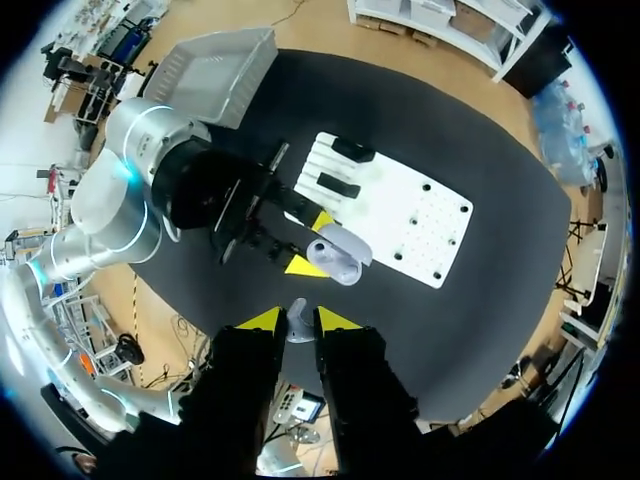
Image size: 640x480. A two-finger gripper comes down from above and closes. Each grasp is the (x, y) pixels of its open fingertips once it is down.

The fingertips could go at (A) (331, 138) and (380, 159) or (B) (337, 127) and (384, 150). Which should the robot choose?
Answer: A

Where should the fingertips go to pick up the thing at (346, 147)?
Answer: [[347, 167], [358, 141]]

